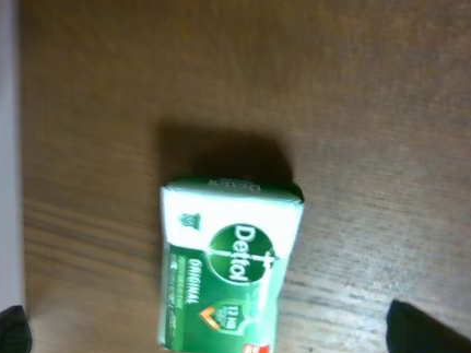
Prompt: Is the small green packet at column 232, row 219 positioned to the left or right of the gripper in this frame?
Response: right

